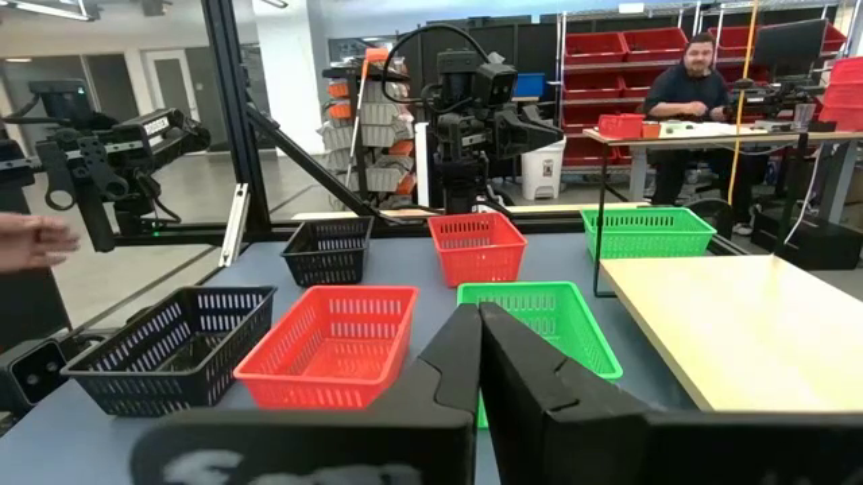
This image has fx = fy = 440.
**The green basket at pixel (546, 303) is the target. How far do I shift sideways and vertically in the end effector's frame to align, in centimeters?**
Right: 10.1 centimeters, down: 14.7 centimeters

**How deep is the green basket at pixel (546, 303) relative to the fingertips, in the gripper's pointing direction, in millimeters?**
282 millimeters

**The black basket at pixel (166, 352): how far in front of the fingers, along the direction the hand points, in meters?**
0.268 meters

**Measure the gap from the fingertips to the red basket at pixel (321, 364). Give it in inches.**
13.2 inches

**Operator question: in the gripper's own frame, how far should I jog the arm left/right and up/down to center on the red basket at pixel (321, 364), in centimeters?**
Left: 11.5 centimeters, down: 19.4 centimeters

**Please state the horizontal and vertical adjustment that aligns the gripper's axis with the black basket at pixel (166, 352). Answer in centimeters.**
Left: 27.4 centimeters, down: 19.5 centimeters

